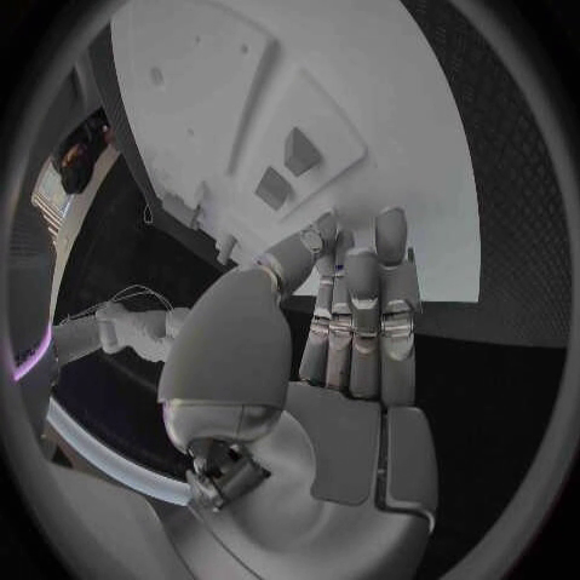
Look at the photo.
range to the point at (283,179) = 10.9 centimetres
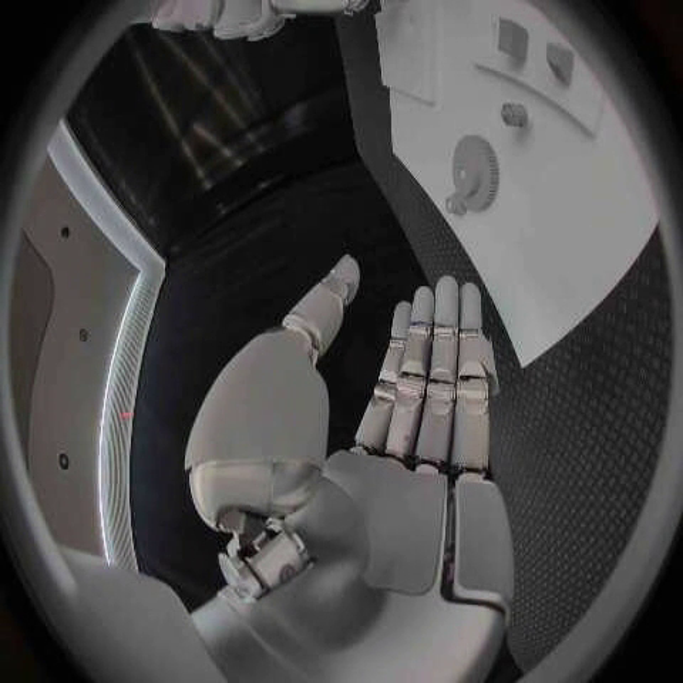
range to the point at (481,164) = 11.3 centimetres
